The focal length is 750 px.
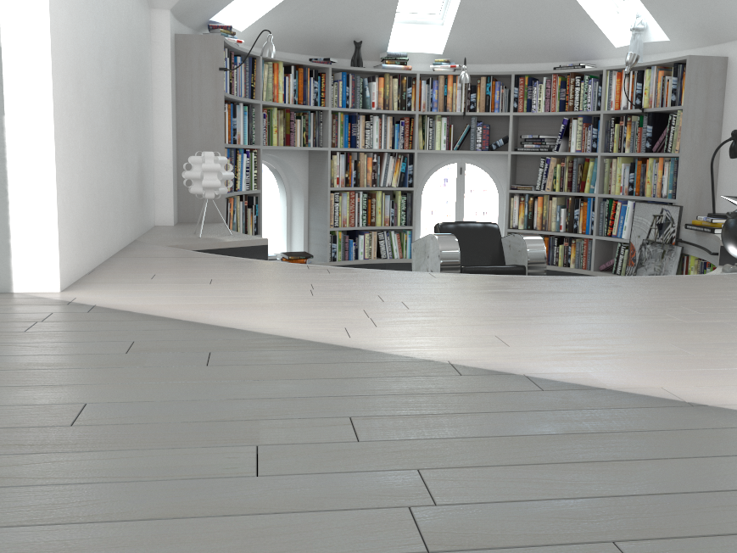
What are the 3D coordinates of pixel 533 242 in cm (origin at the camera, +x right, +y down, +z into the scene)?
(120, -25, 549)

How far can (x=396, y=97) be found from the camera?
7.42 metres

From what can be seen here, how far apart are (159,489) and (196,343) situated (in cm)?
92

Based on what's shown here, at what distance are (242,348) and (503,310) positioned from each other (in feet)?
3.20

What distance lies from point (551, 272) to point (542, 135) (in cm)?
134

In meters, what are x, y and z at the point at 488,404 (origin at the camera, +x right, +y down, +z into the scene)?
(0.25, 0.27, 1.60)

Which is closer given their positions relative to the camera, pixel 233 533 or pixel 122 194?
pixel 233 533

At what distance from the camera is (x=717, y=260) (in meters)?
5.28

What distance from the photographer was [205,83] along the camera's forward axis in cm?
546

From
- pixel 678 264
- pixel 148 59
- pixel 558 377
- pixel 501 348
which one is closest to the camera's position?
pixel 558 377

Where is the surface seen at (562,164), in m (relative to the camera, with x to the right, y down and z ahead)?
(1.87, -1.08, 7.23)

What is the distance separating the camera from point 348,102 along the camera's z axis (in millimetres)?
7276

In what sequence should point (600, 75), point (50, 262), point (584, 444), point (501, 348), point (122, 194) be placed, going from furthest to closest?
point (600, 75) → point (122, 194) → point (50, 262) → point (501, 348) → point (584, 444)

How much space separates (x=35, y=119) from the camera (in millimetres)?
2648

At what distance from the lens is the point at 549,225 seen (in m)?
7.38

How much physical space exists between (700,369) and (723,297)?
1165 mm

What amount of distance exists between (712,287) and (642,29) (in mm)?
4195

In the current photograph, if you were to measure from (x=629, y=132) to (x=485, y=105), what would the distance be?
1487 mm

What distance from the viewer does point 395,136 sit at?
297 inches

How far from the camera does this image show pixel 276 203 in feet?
93.9

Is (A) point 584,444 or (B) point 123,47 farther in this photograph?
(B) point 123,47

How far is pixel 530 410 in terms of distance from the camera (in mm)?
1564

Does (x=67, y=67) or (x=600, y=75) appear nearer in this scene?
(x=67, y=67)
